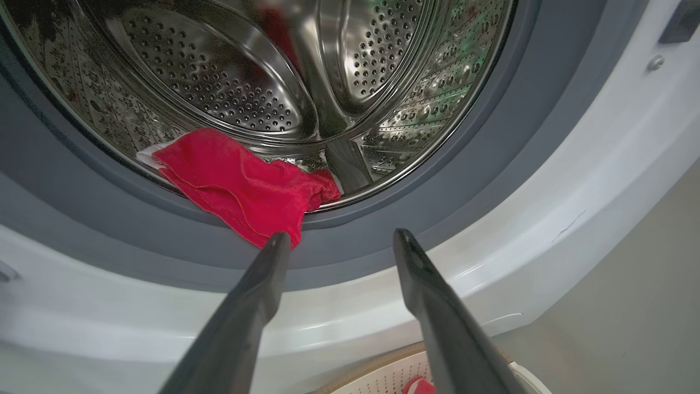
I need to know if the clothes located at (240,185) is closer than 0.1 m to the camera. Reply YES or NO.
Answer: NO
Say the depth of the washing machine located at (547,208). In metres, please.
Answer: 0.204
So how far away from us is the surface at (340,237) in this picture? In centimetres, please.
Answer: 21.2
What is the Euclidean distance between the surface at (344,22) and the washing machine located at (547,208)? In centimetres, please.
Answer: 33.5
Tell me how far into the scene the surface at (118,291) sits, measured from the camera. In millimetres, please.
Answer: 149
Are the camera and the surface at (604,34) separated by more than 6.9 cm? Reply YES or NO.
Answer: YES
